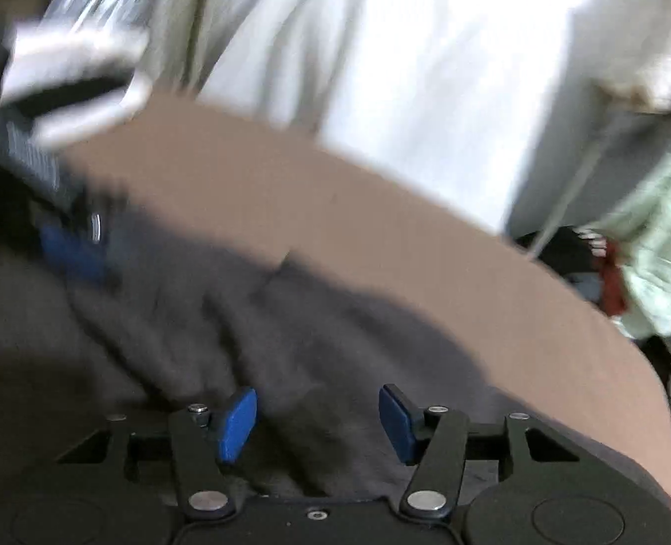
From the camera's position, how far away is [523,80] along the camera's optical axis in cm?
64.8

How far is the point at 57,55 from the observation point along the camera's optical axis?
0.309m

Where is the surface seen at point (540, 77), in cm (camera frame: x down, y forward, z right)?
(-43.5, 64.4, 44.8)

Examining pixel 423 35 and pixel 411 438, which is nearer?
pixel 411 438

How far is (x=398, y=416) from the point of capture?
0.108 meters

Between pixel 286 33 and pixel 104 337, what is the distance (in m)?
0.805

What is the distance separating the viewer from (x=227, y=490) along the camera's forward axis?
0.057 m

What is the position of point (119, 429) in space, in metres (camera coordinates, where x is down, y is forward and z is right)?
(0.038, 0.076, -0.054)

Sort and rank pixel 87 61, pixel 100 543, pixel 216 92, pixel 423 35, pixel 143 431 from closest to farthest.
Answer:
pixel 100 543
pixel 143 431
pixel 87 61
pixel 423 35
pixel 216 92

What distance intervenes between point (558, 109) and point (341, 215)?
0.775 m

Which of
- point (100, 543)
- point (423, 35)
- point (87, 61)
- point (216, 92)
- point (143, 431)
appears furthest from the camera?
point (216, 92)

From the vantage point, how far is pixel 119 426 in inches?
3.09

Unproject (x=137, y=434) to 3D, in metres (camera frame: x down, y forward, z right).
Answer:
(0.039, 0.077, -0.049)

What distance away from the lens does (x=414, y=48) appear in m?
0.663

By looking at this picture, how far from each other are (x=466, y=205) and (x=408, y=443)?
747 mm

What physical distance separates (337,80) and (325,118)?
0.286 ft

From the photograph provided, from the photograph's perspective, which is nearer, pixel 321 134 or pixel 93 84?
pixel 93 84

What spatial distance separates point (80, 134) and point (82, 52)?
12.0 centimetres

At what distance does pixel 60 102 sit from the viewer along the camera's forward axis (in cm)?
35.9

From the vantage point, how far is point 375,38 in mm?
664

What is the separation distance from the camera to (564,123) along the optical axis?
0.789 m

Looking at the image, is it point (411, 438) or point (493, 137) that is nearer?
point (411, 438)

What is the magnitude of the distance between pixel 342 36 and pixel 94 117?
517 mm
